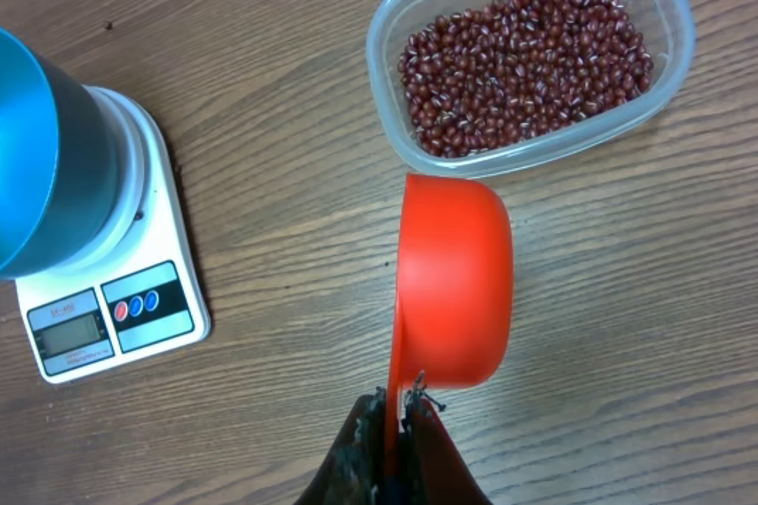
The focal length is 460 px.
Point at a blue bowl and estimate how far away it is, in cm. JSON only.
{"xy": [36, 143], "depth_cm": 34.3}
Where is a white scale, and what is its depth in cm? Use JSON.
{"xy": [112, 306], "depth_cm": 34.5}
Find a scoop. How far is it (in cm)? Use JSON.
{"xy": [454, 262], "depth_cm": 10.0}
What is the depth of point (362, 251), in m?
0.324
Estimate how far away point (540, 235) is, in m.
0.297
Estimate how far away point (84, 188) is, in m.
0.284
